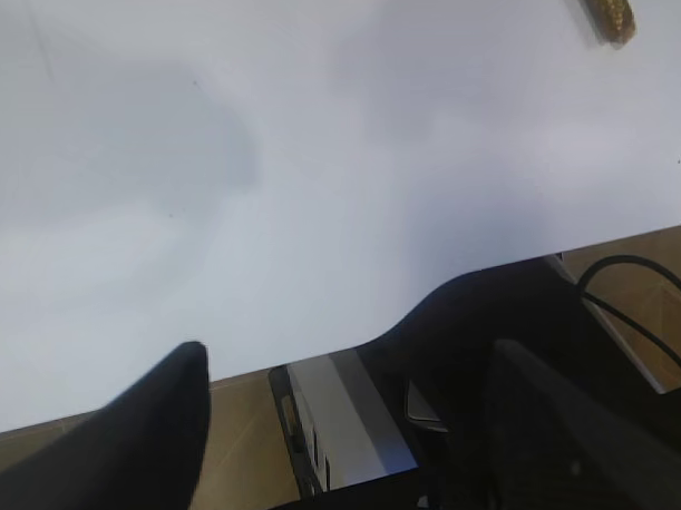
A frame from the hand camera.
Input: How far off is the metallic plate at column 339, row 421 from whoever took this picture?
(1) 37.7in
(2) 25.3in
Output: 2
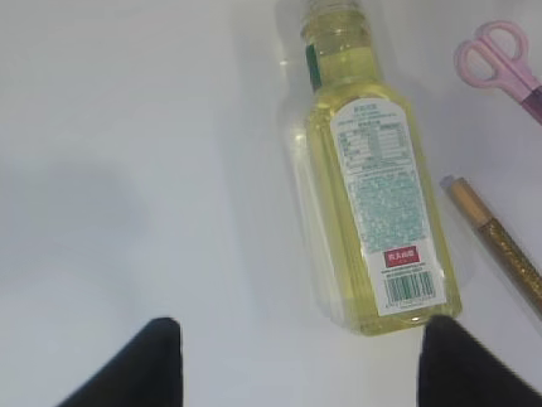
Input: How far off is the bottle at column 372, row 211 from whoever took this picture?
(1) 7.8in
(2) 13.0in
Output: 2
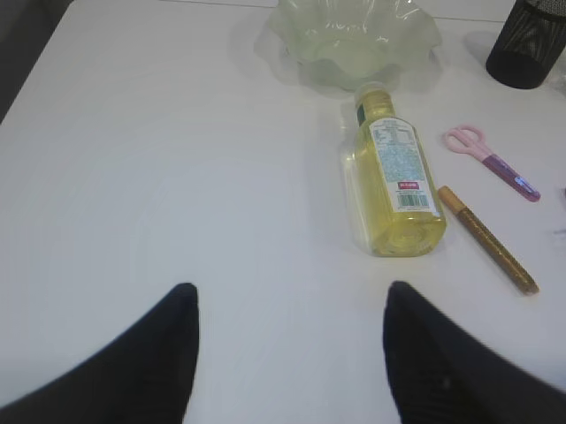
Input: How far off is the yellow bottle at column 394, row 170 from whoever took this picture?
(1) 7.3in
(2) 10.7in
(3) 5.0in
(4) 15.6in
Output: 4
